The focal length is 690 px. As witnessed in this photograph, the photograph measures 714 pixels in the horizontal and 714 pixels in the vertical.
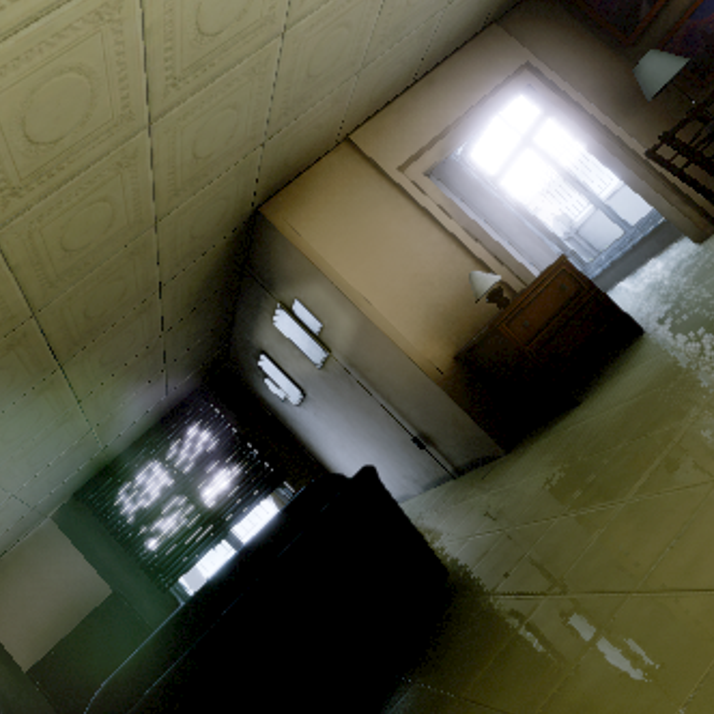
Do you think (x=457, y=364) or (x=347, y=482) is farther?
(x=457, y=364)

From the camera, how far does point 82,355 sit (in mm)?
5119

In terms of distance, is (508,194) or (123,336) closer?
(123,336)

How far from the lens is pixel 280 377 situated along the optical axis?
26.1ft

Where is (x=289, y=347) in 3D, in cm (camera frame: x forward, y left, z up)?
(721, 75, 10)

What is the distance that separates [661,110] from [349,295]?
12.1 feet

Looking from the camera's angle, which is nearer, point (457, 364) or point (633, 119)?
point (457, 364)

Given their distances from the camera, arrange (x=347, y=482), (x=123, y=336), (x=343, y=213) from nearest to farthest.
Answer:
(x=347, y=482), (x=123, y=336), (x=343, y=213)

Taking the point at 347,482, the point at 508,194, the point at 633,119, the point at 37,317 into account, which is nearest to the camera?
the point at 347,482

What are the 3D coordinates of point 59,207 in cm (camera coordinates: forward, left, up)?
(341, 156, 78)

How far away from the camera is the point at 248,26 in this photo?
361cm

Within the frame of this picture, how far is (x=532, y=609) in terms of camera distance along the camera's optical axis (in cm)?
264

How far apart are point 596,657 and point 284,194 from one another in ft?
14.9

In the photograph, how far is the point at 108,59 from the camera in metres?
2.91

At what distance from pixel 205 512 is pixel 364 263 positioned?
4.39m

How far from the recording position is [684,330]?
14.7 ft

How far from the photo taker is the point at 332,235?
576 cm

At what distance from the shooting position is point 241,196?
527 cm

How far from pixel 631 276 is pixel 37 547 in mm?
7816

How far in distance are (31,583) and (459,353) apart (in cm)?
581

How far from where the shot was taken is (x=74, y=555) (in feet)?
25.9

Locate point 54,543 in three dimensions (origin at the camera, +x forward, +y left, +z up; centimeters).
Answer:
(788, 371, -228)

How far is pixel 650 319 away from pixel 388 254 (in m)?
2.02
